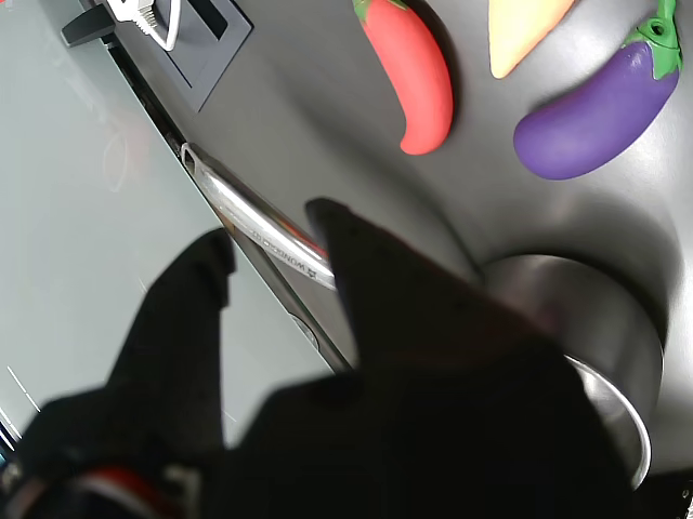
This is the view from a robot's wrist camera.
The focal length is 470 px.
For the spot at pixel (596, 39) and the spot at pixel (25, 406), which is farther from the camera?
spot at pixel (25, 406)
If you stretched a string from the spot at pixel (25, 406) straight to the spot at pixel (64, 278), how long would it be? Answer in inches. Leave out the unit.
6.8
the spot at pixel (403, 52) vs the spot at pixel (259, 300), which is further away
spot at pixel (259, 300)
Which one is deeper in the image, the spot at pixel (297, 362) or the spot at pixel (584, 30)?
spot at pixel (297, 362)
Work out how far the spot at pixel (64, 278) is from the camera's viewpoint. Answer in inches. Leave out the unit.
19.1
